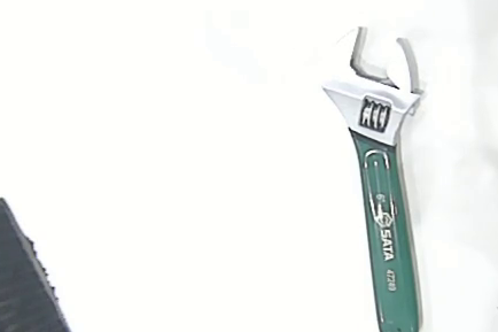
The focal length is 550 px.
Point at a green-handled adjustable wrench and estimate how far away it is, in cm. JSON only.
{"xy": [375, 105], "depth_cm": 23.4}
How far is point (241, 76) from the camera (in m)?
0.26
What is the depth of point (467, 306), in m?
0.27
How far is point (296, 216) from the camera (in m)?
0.28
